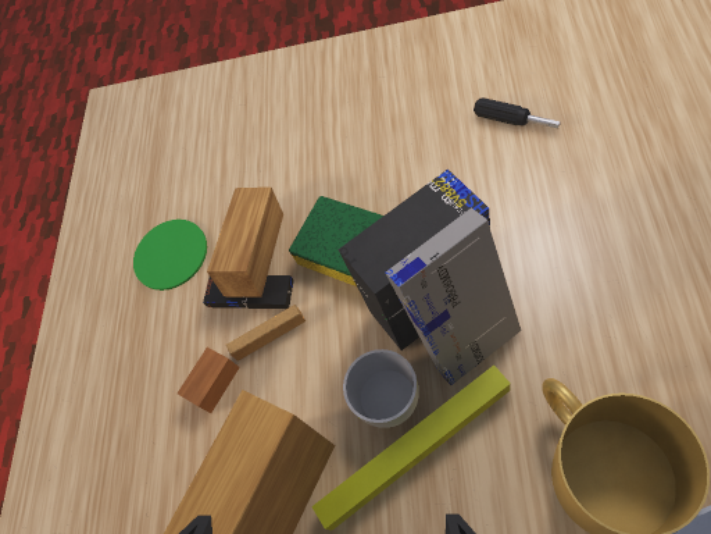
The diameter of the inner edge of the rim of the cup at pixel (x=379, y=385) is 57 mm.
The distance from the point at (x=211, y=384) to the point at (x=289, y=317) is 93 mm.
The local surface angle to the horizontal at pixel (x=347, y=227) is 0 deg.
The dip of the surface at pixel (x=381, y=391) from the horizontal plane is 0 deg.
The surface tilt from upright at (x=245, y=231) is 81 deg.
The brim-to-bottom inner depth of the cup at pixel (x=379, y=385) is 38 mm.
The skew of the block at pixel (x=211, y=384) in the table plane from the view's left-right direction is 60 deg.
